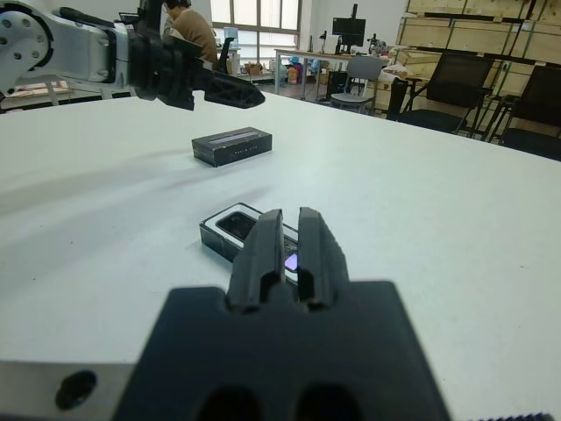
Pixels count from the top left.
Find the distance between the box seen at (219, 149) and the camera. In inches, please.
14.4
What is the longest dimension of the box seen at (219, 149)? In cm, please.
12.8
